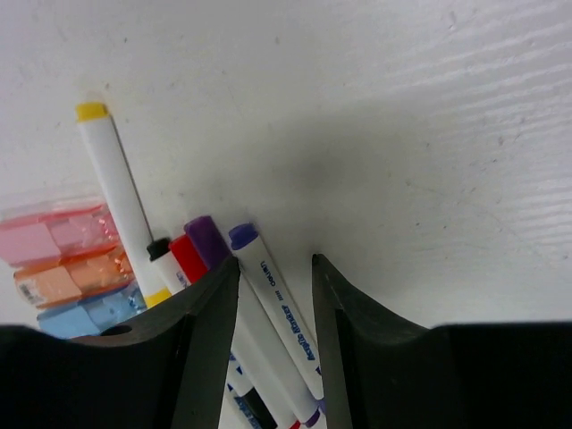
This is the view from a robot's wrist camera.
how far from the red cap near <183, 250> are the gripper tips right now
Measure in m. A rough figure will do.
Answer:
0.04 m from the fingertips.
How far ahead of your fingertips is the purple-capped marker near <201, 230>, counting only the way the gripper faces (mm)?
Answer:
Approx. 14 mm.
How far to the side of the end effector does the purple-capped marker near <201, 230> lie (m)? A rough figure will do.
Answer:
Close to 0.03 m left.
